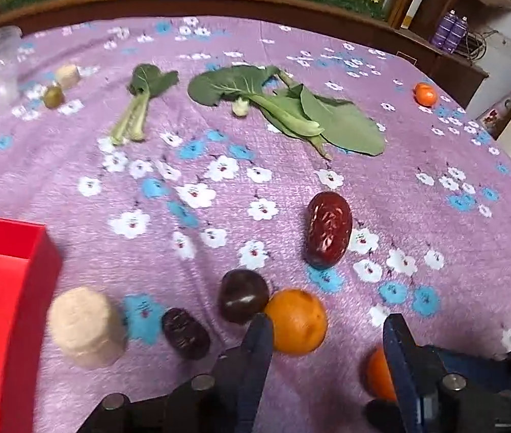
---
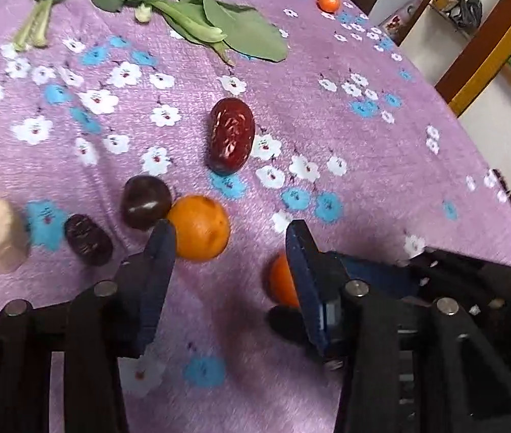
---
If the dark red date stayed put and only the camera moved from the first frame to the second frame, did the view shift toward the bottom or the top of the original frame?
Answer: the bottom
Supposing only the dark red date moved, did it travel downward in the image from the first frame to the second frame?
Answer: no
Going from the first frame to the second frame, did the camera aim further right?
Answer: yes
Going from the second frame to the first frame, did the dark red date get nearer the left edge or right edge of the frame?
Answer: right edge
